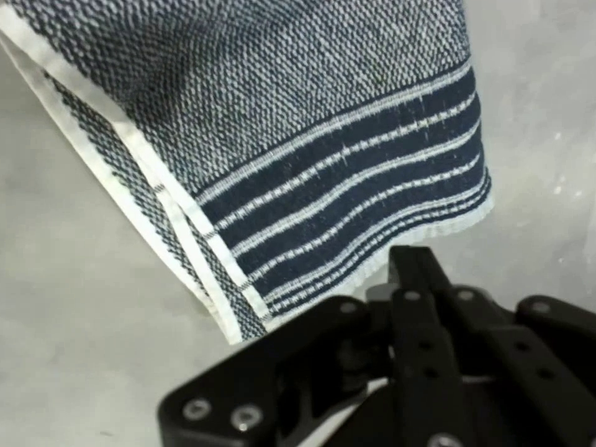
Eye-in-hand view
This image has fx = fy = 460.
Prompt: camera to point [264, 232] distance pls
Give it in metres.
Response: 0.287 m

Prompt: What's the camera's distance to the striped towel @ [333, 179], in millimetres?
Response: 284 mm

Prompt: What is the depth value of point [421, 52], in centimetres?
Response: 24.5 cm

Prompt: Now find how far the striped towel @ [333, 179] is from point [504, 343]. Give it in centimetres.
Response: 19.8 cm

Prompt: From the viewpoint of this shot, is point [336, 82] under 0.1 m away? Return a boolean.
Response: false

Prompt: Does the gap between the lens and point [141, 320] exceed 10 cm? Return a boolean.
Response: true

